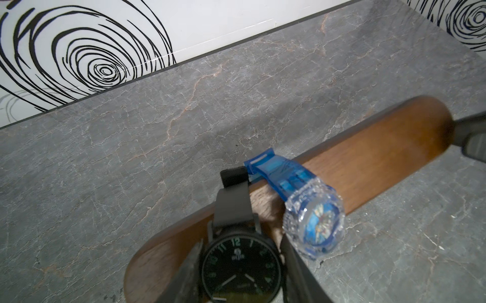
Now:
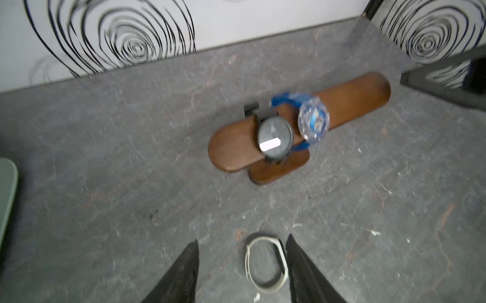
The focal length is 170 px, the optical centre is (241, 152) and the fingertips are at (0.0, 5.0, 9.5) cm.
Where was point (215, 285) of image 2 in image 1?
out of view
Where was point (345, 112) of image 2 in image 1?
[370, 181]
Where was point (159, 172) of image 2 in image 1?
[126, 233]
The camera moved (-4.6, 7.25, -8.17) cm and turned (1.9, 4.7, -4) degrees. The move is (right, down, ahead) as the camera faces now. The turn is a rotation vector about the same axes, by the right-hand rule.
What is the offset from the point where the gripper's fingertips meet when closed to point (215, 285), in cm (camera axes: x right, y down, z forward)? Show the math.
Same point in image 1: out of view, so can't triangulate
Depth ≈ 24.8 cm
Right of the camera ≈ -3.8 cm
Down from the camera ≈ 18.2 cm
Offset = (right, down, depth) − fingertips = (-3.8, 18.2, 24.8) − (0.0, 5.0, 9.5) = (-3.8, 13.2, 15.3) cm
Would closing now pinch that exact spot? no
